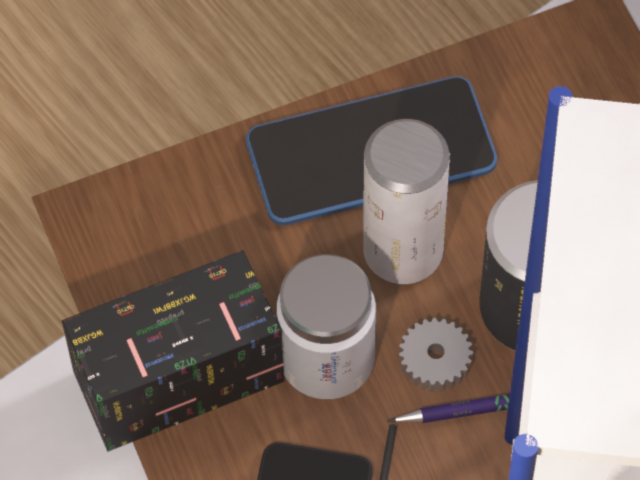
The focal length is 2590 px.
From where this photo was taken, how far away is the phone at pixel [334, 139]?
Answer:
1.75 m
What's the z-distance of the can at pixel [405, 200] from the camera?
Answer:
1.60 m
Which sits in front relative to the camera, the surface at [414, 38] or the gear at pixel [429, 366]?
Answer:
the gear at pixel [429, 366]
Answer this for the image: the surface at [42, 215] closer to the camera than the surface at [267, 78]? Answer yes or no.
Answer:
yes
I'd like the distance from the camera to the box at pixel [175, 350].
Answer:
1.61 m
